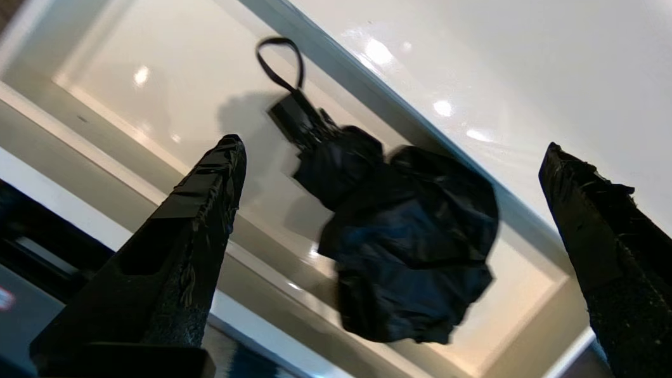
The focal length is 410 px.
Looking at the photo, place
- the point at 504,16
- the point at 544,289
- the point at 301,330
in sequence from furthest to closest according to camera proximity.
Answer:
the point at 544,289
the point at 301,330
the point at 504,16

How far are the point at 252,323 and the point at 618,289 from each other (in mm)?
258

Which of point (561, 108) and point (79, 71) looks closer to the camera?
point (561, 108)

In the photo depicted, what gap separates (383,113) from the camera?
0.388m

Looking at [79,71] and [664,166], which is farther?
[79,71]

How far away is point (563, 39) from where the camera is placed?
0.270 meters

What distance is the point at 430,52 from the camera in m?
0.268

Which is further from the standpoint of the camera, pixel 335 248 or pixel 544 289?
pixel 544 289

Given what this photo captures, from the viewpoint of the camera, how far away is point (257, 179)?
1.326ft

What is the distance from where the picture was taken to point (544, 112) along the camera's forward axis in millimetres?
280

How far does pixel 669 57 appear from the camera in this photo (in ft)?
0.906

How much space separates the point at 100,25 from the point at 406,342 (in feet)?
1.344

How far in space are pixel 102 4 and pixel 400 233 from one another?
314mm

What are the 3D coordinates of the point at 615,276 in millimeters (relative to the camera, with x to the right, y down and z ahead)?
(62, 20, 88)

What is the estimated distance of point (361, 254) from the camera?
32.3 cm

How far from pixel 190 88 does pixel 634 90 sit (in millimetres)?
365

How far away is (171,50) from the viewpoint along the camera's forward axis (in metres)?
0.375

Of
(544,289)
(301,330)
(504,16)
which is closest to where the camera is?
(504,16)

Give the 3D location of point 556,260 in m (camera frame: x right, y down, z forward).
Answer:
(0.240, 0.078, 0.433)

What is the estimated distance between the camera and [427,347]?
444 mm

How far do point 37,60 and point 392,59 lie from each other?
0.914 ft

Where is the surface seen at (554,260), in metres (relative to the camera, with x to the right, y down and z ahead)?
(0.239, 0.078, 0.435)

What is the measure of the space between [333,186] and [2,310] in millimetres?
365
